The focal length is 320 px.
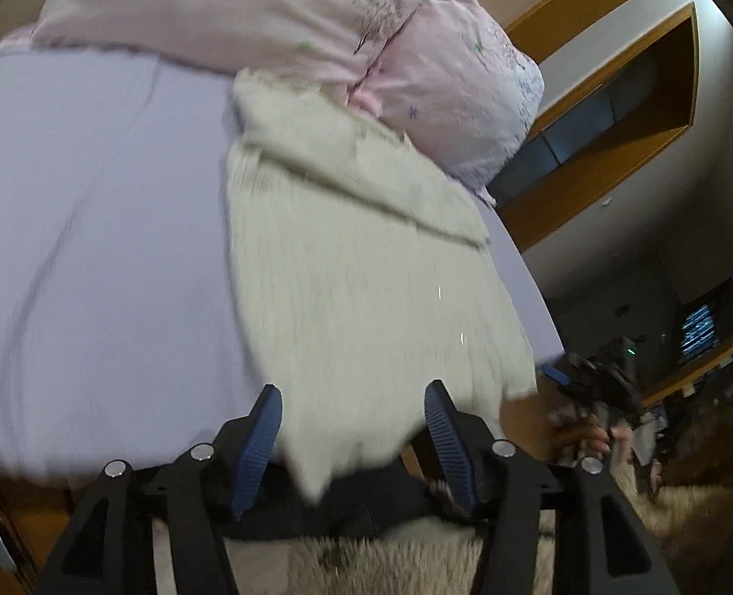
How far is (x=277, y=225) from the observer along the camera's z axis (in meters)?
0.234

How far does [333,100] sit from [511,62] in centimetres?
38.1

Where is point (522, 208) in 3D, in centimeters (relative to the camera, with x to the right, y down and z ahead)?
(90.4, -51.9, 161.6)

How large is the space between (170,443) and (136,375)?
3.9 cm

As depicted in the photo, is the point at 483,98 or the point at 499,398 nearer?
the point at 499,398

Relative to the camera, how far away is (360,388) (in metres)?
0.208

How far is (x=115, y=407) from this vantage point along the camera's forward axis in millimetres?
109

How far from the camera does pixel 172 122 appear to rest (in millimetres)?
210

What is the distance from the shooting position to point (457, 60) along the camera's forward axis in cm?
41.1

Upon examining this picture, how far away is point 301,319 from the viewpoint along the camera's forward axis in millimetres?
206

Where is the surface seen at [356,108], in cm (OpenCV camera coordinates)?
(-1.5, -31.9, 46.3)

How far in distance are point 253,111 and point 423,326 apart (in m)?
0.275

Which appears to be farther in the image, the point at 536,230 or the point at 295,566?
the point at 536,230

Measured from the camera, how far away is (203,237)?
0.625ft

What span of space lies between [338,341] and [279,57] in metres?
0.385

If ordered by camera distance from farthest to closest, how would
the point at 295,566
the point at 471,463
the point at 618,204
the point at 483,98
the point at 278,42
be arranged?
the point at 618,204 > the point at 483,98 > the point at 278,42 > the point at 295,566 > the point at 471,463

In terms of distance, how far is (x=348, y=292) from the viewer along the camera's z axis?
24.5 cm

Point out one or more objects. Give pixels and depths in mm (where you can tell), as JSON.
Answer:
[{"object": "sweater", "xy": [357, 284], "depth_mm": 255}, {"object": "pillows", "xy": [408, 44], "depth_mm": 397}, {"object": "bed", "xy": [75, 208]}]
